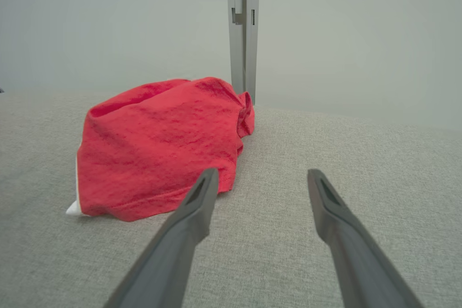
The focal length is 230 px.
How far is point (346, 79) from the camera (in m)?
0.639
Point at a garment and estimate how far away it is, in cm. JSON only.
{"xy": [159, 144], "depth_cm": 20.5}
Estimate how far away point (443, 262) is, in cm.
18.0
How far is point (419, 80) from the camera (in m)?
0.606
